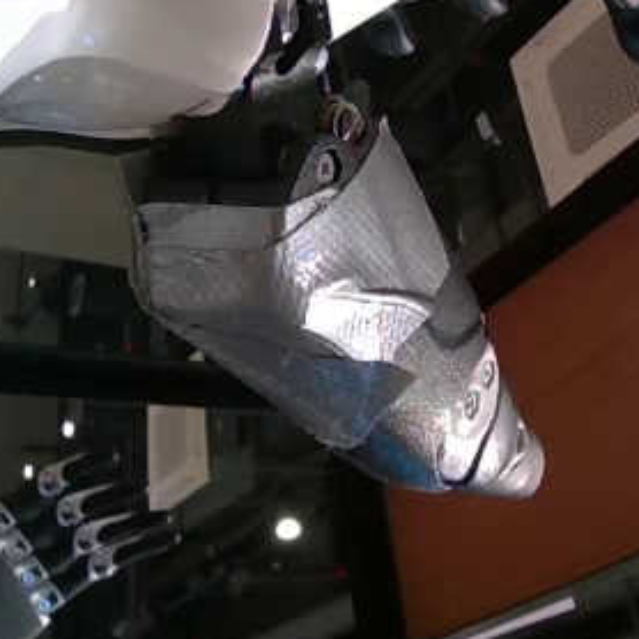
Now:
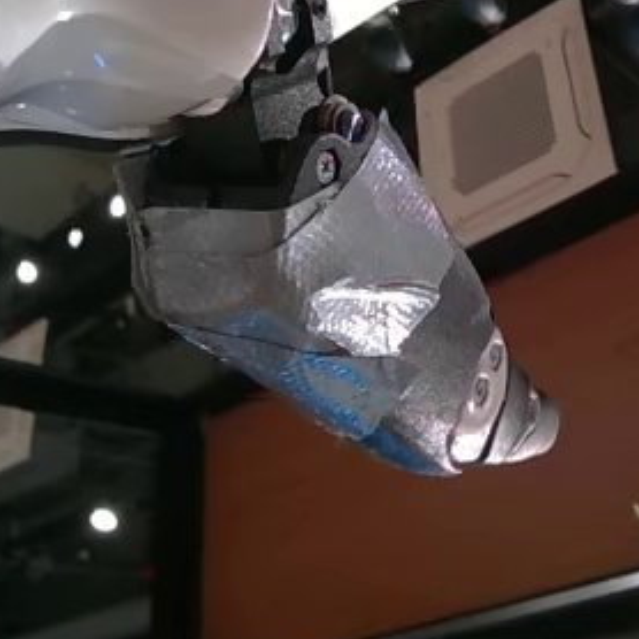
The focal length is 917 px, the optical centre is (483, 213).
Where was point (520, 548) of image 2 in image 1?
out of view
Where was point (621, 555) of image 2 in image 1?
out of view
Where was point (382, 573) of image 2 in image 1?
[574, 516]
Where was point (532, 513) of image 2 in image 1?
out of view
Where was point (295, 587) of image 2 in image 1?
[487, 545]
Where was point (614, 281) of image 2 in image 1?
out of view
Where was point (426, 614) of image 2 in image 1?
[628, 550]
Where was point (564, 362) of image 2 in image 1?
out of view
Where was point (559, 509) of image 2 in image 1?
out of view
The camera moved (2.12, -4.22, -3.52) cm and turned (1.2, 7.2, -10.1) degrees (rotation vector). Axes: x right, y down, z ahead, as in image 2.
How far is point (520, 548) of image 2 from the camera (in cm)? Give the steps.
In image 1: out of view, so can't triangulate
Depth ≈ 70.3 cm
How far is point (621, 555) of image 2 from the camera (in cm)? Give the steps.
In image 1: out of view, so can't triangulate
Depth ≈ 65.0 cm
